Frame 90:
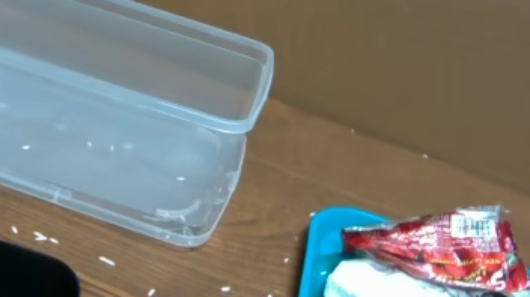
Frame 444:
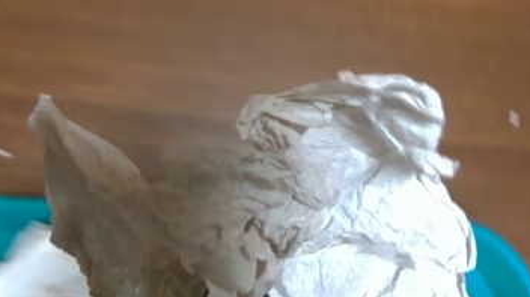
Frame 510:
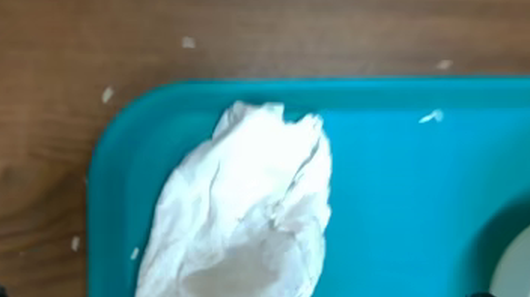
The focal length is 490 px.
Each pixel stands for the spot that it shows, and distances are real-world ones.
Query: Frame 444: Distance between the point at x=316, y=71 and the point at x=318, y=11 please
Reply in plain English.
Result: Measured in 3D, the distance from the point at x=316, y=71 to the point at x=318, y=11 is 3.4 cm.
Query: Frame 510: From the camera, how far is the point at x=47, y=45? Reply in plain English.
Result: The point at x=47, y=45 lies at roughly 22.9 cm from the camera.
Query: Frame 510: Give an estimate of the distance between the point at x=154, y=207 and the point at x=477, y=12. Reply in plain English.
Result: The vector from the point at x=154, y=207 to the point at x=477, y=12 has a length of 19.0 cm.
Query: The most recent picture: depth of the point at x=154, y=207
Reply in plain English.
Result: The depth of the point at x=154, y=207 is 22.9 cm.
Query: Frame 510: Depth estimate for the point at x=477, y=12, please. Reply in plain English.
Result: From the lens, the point at x=477, y=12 is about 25.4 cm away.
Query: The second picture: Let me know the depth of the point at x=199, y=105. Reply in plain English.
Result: Along the camera's viewing axis, the point at x=199, y=105 is 24.2 cm out.
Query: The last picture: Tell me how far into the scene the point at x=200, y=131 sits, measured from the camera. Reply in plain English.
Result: The point at x=200, y=131 is at a depth of 23.3 cm.
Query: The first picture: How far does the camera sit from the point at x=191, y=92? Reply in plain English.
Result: The camera sees the point at x=191, y=92 at a depth of 48.8 cm.
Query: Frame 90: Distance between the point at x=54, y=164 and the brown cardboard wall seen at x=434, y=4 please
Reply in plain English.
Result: The point at x=54, y=164 and the brown cardboard wall seen at x=434, y=4 are 42.1 cm apart.
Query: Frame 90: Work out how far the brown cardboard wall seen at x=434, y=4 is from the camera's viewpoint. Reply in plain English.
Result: The distance between the lens and the brown cardboard wall seen at x=434, y=4 is 53.8 cm.
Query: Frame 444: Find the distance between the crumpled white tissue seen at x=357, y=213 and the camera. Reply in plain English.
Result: The camera is separated from the crumpled white tissue seen at x=357, y=213 by 12.0 cm.
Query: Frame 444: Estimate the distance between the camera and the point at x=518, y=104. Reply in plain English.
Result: The distance between the camera and the point at x=518, y=104 comes out to 27.8 cm.
